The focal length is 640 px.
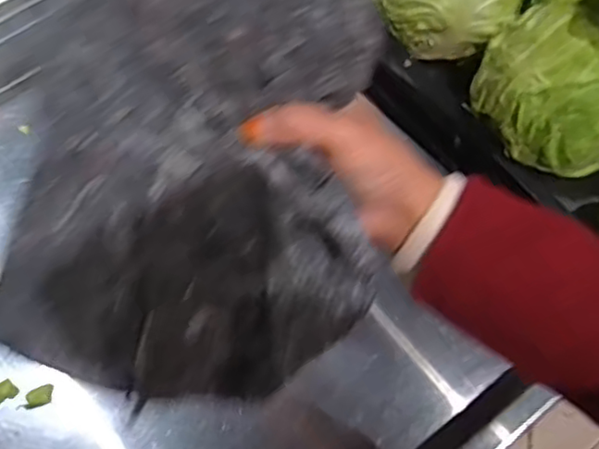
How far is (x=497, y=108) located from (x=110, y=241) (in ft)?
1.659

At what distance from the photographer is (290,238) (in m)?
0.344

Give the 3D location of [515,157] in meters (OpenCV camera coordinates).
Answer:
(0.225, -0.068, 0.712)

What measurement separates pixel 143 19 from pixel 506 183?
519mm

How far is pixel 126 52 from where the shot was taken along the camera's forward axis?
32.0cm

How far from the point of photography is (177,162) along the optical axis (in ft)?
1.061

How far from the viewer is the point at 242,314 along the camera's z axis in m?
0.347

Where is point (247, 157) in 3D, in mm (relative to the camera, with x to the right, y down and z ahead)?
(-28, -34, 339)

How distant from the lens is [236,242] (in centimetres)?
33.9

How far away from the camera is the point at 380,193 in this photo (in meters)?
0.355

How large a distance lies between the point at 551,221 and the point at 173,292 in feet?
0.673

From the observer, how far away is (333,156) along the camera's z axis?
34.6 centimetres

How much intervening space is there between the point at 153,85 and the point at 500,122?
1.544ft

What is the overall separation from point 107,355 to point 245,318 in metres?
0.081

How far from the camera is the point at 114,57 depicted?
32.0 centimetres

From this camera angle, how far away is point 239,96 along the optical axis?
330mm

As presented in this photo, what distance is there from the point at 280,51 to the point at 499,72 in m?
0.455

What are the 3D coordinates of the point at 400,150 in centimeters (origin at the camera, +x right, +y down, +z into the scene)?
(5.3, -3.9, 35.7)
